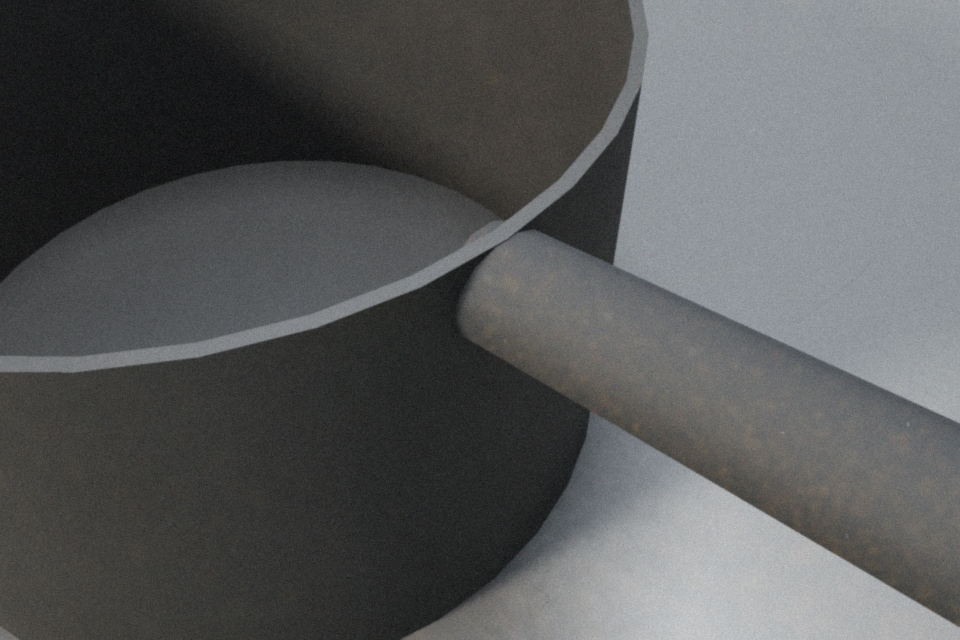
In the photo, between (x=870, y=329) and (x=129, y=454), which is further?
(x=870, y=329)

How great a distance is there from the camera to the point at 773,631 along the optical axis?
0.23 m

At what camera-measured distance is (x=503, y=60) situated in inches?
11.45

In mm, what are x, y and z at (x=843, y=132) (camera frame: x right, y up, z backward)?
(136, 70, -370)

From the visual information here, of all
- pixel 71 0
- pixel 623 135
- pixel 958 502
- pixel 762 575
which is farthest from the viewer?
pixel 71 0

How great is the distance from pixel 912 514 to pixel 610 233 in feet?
0.34

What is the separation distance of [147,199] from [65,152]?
0.107ft

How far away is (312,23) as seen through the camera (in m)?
0.32

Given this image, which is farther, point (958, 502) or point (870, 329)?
point (870, 329)

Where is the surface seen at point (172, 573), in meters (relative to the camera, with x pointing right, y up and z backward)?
(-0.058, -0.048, -0.187)

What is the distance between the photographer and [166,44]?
0.32 m

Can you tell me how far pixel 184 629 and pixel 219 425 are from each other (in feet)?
0.23

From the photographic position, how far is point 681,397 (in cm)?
13.3

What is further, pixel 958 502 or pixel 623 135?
pixel 623 135

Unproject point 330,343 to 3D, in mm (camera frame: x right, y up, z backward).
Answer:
(-23, -4, -151)

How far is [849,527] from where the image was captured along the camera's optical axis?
11.8 centimetres

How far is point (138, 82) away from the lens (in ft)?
1.05

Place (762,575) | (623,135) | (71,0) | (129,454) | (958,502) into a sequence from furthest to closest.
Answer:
(71,0)
(762,575)
(623,135)
(129,454)
(958,502)

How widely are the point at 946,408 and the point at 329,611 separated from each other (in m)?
0.18

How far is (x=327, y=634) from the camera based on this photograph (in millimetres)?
218

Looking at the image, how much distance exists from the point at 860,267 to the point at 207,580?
0.23 metres

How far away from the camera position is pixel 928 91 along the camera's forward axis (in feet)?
1.27

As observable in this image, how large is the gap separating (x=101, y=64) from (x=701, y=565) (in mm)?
232
